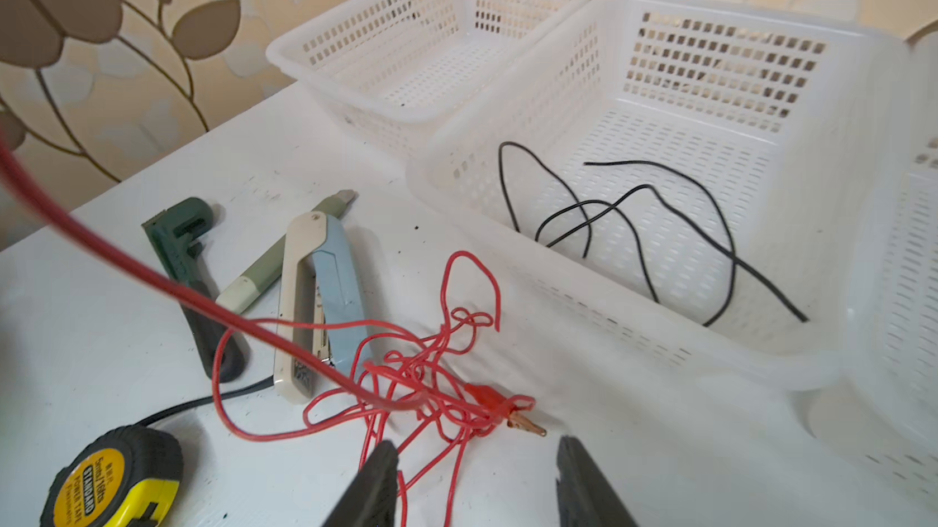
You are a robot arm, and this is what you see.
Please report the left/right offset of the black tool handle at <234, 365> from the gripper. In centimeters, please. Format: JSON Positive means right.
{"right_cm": -18.6}
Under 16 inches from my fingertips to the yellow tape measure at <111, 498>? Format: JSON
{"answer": true}
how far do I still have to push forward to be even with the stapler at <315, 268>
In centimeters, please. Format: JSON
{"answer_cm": 20.9}
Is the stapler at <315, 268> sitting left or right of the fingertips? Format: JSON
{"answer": "left"}
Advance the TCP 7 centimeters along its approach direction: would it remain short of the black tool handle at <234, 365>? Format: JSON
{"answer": true}
